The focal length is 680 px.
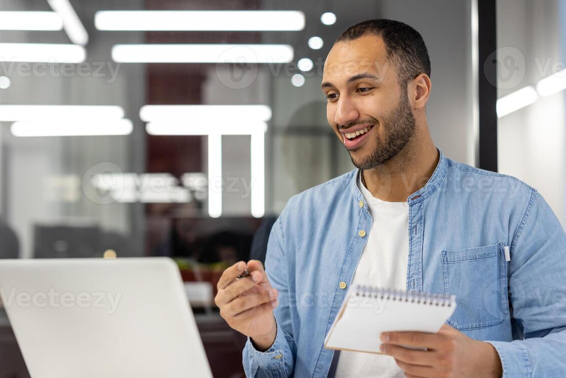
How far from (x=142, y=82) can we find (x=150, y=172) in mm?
317

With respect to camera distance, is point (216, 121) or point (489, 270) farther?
point (216, 121)

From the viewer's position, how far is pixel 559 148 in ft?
11.0

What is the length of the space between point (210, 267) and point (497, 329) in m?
1.10

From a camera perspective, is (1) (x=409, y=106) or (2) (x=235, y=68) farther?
(2) (x=235, y=68)

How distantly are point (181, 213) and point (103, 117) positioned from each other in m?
0.43

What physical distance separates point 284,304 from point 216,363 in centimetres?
78

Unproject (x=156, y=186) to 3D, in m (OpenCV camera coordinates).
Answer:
(-0.44, -0.01, 2.34)

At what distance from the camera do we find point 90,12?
93.3 inches

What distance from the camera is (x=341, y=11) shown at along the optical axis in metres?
2.37

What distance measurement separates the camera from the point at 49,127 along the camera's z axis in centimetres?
235

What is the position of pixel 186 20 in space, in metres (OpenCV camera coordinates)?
(-0.34, -0.59, 2.38)

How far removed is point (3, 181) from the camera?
2332 millimetres

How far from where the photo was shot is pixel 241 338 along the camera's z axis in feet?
7.74

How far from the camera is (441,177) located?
1.69 m

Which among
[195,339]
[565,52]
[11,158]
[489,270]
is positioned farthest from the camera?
[565,52]

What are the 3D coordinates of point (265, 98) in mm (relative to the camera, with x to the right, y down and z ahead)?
(-62, -316, 2352)

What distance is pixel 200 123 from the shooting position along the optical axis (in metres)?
2.36

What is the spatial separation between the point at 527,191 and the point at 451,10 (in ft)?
3.21

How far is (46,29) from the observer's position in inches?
92.8

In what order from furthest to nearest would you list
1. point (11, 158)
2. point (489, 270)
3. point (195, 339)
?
1. point (11, 158)
2. point (489, 270)
3. point (195, 339)

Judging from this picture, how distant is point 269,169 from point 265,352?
3.09 ft

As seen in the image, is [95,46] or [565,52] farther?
[565,52]
